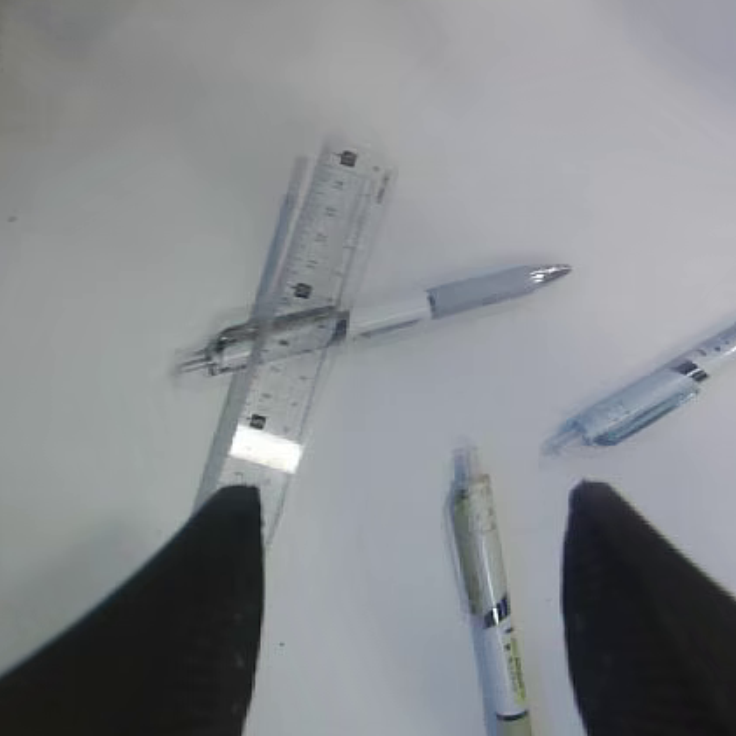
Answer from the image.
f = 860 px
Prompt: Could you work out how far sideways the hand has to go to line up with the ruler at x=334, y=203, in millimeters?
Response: From here, 29 millimeters left.

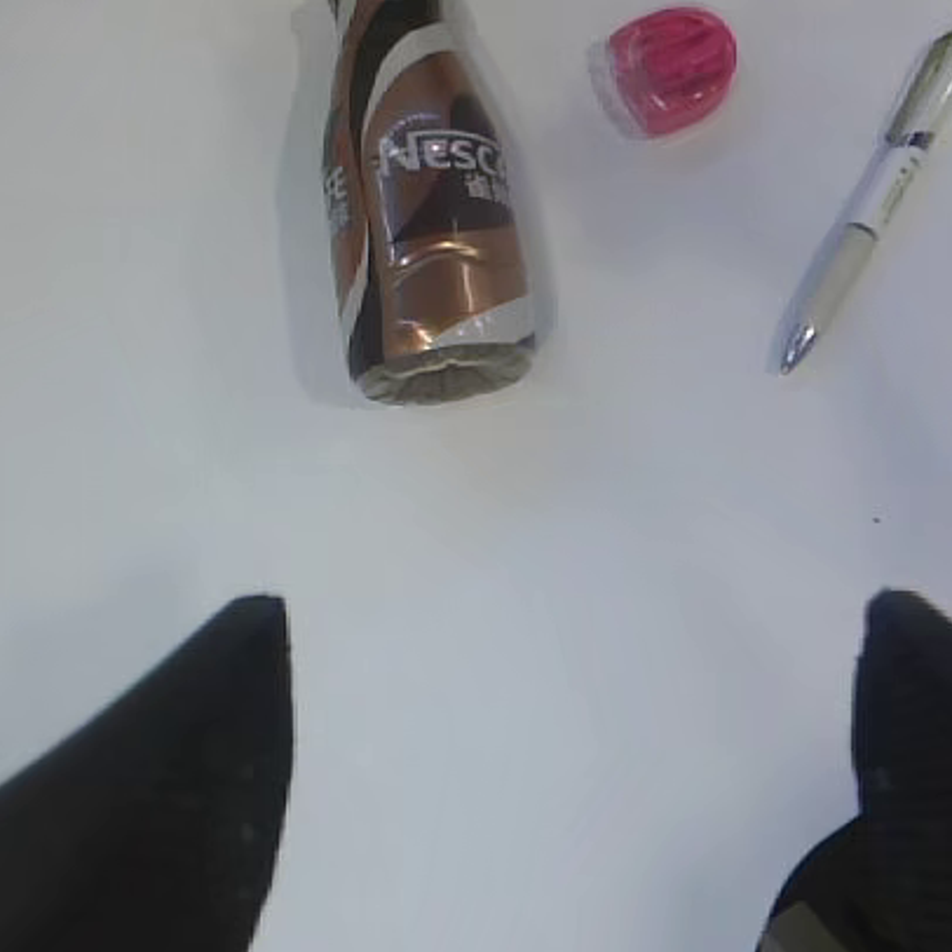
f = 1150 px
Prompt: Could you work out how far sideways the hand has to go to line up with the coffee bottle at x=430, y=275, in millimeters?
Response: From here, 39 millimeters left.

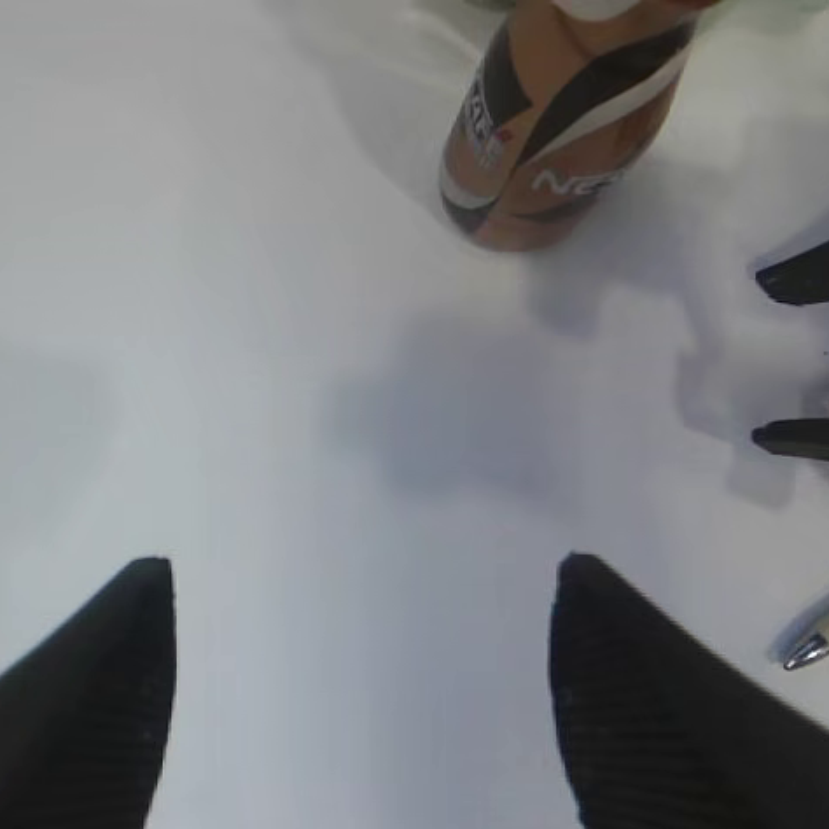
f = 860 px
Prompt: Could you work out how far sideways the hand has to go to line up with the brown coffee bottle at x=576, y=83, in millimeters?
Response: From here, 57 millimeters right.

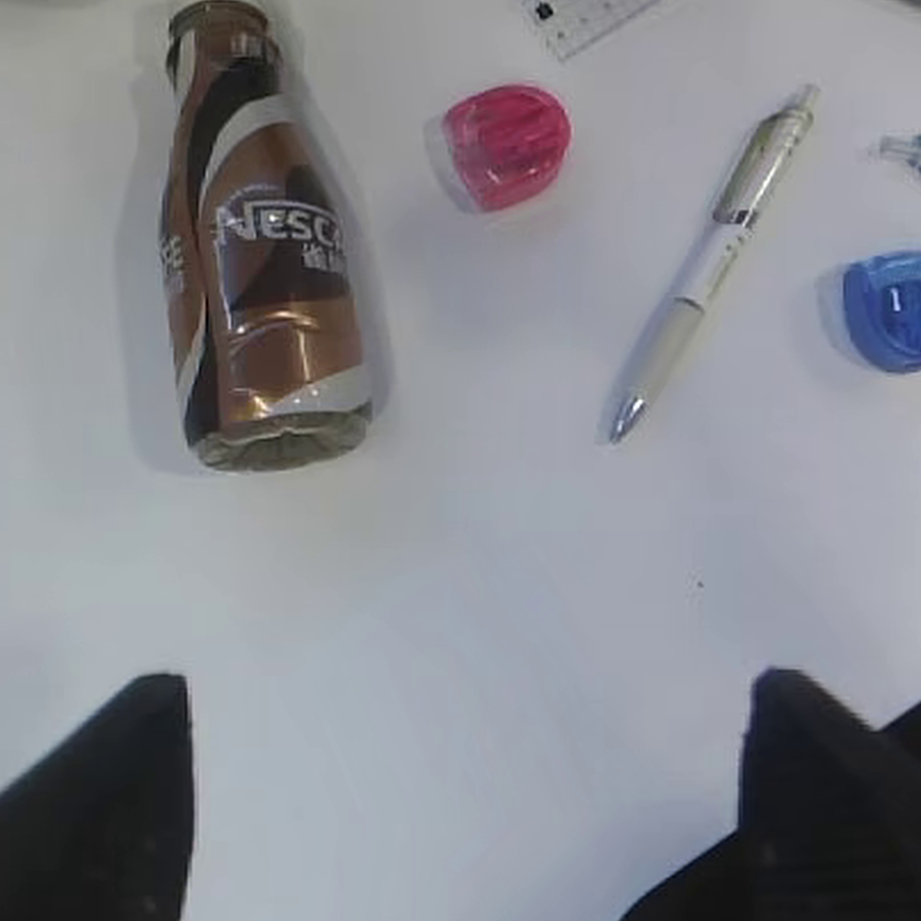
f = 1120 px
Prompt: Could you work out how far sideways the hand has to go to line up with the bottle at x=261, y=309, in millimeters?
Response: From here, 58 millimeters left.

